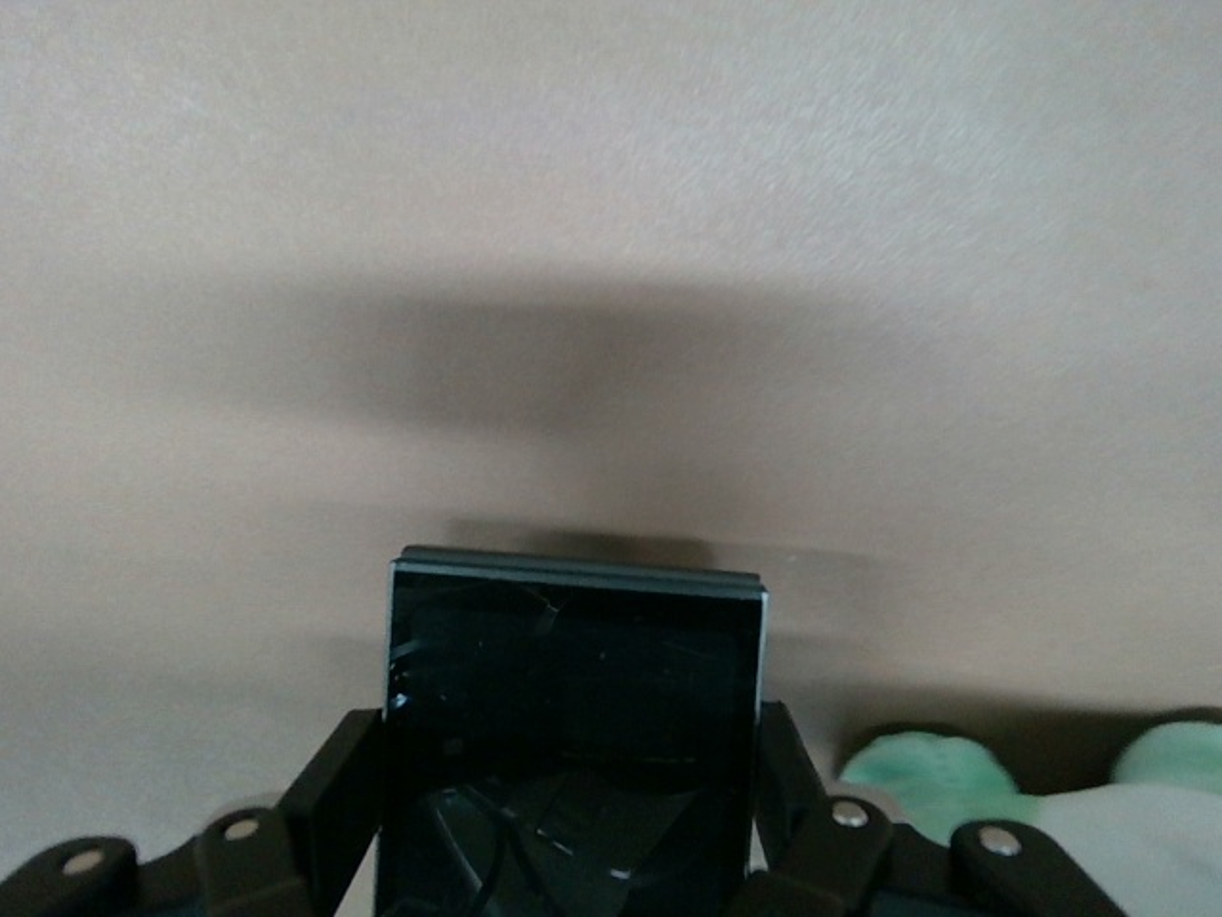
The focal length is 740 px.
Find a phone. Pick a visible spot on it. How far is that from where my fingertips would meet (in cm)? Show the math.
Where the fingertips would meet: pixel (567, 730), depth ≈ 16.4 cm
Phone: pixel (575, 698), depth ≈ 13.7 cm
Ahead = object depth − fingertip depth = 13.7 − 16.4 = -2.7 cm
Right of the fingertips ≈ 0.3 cm
Down from the fingertips ≈ -1.6 cm
Straight-line distance = √(ahead² + right² + down²) = √((-2.7)² + 0.3² + (-1.6)²) = 3.2 cm
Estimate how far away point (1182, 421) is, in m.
0.148
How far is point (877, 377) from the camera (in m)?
0.152
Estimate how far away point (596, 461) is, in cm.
16.4
